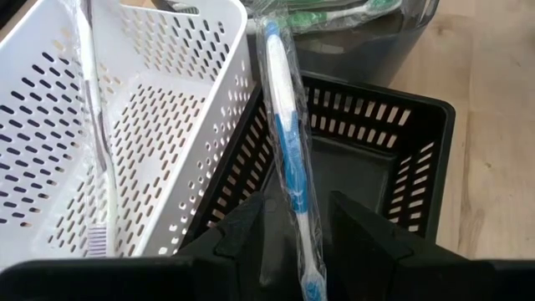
**Question:** Find the distance between the white-handled brush located at <95, 133> and the camera. Measure in mm. No need to be exact. Just the number.
**Answer:** 177

**Question:** How far across, left or right, is the white-handled brush located at <95, 133> from the jaws, in mm? No need to be exact. Just the number. Positive means right.
**Answer:** -125

**Question:** gripper pushed 100 millimeters where it points... still short of the wrapped blue toothbrush located at <287, 159>?
**Answer:** No.

